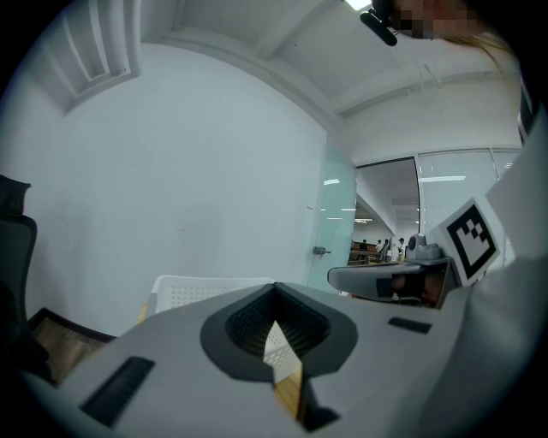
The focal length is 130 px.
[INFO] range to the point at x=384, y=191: 2.9 metres
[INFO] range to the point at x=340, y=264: 1.6 metres
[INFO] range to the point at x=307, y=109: 1.6 metres
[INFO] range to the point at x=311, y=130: 1.3 metres
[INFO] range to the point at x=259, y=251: 1.0 metres
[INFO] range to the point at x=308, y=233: 1.3 metres
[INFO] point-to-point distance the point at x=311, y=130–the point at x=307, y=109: 0.7 metres
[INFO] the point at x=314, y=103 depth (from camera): 1.6 metres
